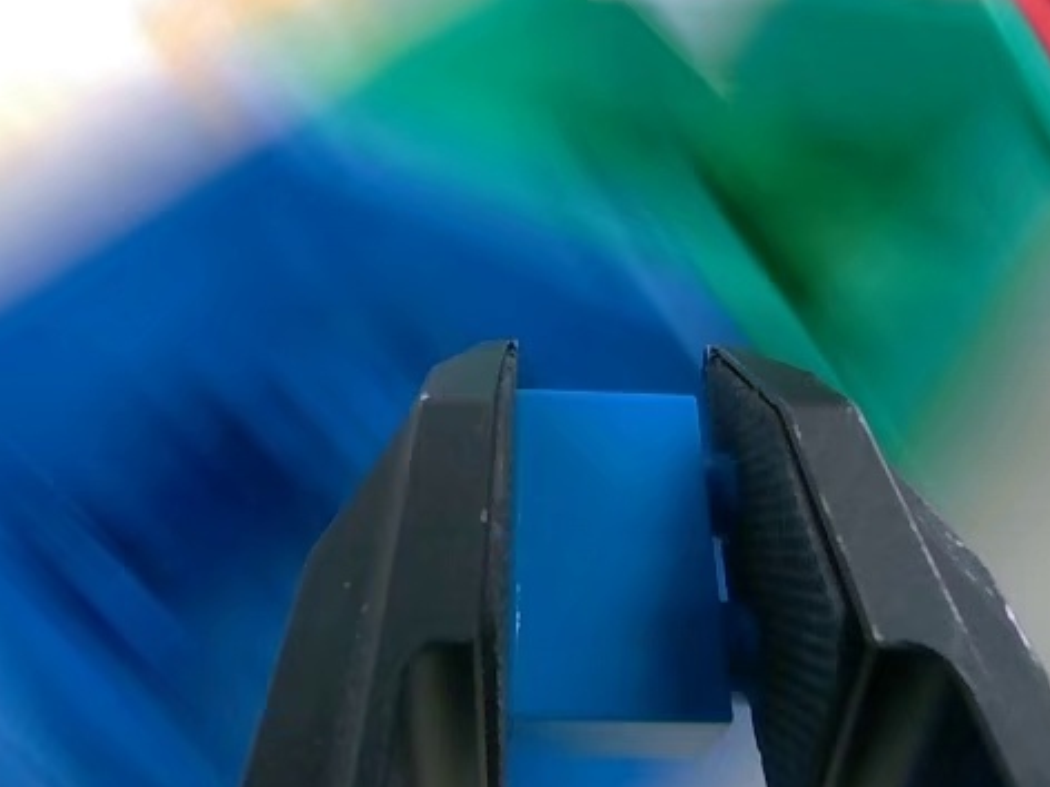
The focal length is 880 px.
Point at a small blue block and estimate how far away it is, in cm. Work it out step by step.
Pixel: (606, 565)
Opposite edges: (621, 392), (621, 756)
Size in pixels = 756 - 392 = 364 px
Actual size ≈ 3.5 cm
Depth = focal length × actual size / size in pixels = 880 × 3.5 / 364 = 8.5 cm
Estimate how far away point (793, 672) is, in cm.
6.4
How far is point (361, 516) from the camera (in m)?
0.067
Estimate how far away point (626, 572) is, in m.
0.080
